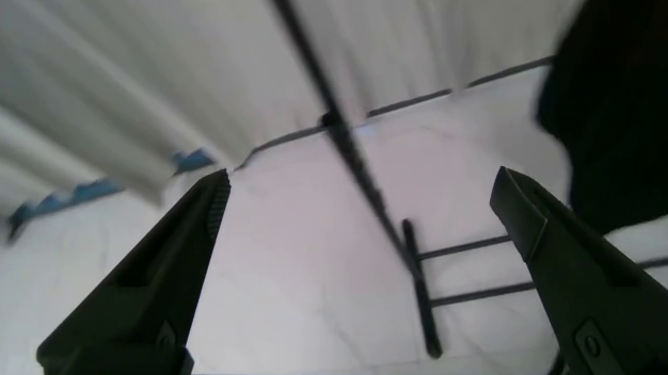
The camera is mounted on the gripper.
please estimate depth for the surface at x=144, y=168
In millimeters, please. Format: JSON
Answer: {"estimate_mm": 1399}
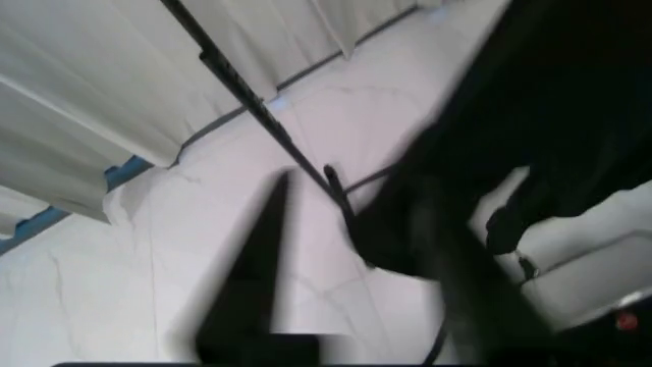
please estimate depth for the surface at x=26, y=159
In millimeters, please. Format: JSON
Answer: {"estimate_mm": 1191}
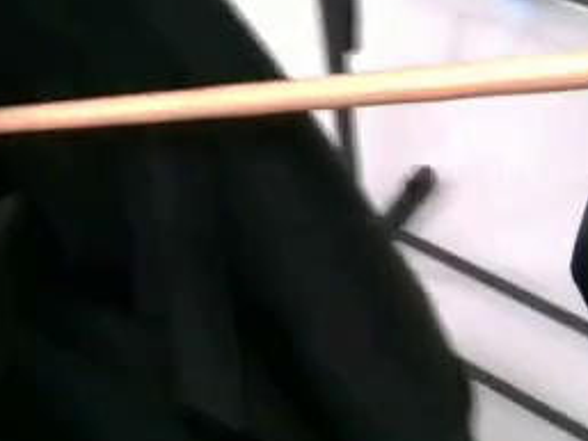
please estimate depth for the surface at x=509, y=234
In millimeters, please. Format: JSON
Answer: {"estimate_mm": 1217}
